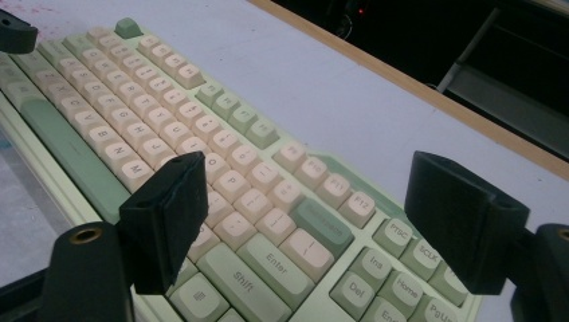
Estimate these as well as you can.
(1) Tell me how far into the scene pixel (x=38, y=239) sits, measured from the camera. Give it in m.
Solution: The depth is 0.161 m.
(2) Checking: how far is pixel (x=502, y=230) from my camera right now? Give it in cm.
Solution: Somewhere near 6.7 cm.
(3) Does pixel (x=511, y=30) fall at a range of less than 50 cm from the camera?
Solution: No
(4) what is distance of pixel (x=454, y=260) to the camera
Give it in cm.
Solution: Roughly 7.8 cm.
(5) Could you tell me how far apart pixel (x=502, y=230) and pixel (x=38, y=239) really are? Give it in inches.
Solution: Roughly 8.3 in.
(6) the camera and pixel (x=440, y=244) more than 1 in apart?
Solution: Yes
